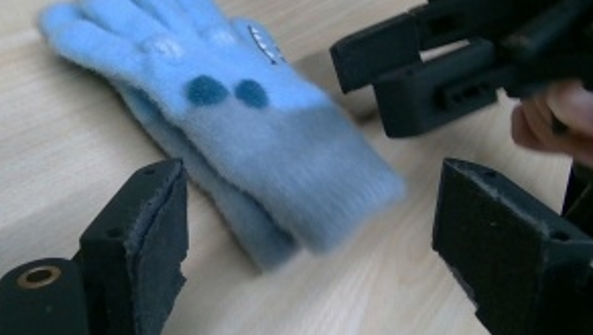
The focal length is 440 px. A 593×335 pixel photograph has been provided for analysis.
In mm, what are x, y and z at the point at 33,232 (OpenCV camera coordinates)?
(-72, 18, 117)

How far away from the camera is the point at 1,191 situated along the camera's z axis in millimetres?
118

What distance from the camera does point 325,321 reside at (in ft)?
0.509

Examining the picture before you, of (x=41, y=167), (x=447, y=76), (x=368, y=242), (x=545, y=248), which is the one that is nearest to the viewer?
(x=545, y=248)

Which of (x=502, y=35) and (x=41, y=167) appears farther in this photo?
(x=502, y=35)

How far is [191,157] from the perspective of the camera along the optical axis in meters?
0.146

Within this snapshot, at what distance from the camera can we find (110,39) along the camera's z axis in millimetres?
143

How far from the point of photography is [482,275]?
85 millimetres

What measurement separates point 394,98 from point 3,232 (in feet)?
0.410

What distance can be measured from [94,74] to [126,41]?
2.0 centimetres

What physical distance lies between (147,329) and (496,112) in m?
0.315

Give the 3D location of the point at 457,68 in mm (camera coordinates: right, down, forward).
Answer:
(53, -33, 149)

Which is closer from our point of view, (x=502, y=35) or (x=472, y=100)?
(x=472, y=100)

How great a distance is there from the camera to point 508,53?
0.483ft

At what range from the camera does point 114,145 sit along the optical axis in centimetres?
14.5

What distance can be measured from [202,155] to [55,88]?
0.054 m

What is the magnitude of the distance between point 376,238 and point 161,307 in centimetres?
12.5

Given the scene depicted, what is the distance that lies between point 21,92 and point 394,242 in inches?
6.10

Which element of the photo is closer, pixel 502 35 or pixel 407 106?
pixel 407 106

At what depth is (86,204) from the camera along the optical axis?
0.129 meters

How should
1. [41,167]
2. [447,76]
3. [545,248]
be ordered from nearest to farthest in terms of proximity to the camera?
[545,248]
[41,167]
[447,76]

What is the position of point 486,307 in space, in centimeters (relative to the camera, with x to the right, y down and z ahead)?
(3.6, 2.6, 8.5)

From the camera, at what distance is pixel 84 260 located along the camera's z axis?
0.067m
